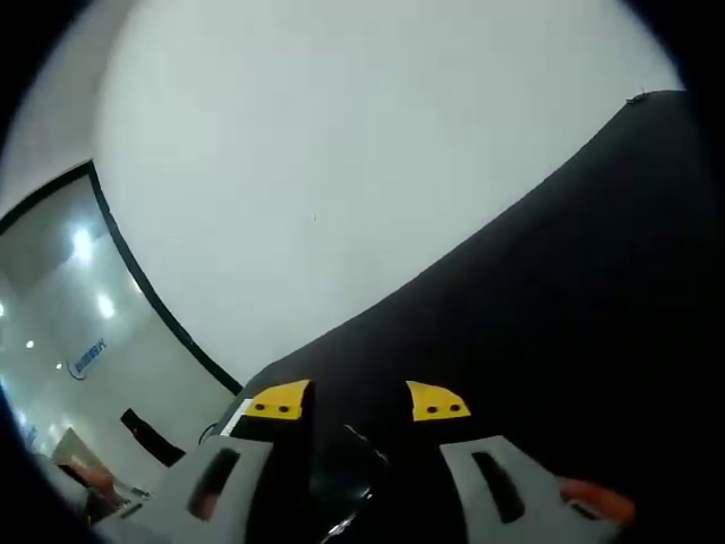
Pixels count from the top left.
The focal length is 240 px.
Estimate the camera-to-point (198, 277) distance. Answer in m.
Roughly 0.549 m.
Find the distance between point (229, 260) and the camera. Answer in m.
Roughly 0.468 m.
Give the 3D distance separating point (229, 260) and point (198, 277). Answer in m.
Roughly 0.180 m.
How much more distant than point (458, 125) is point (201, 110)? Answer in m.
Roughly 0.077 m.
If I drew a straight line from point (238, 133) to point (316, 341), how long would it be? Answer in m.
Roughly 0.422 m.
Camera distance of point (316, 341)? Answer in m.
Roughly 0.467 m.
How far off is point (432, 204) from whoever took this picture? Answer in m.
Roughly 0.295 m.
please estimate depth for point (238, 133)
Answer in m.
Roughly 0.319 m.
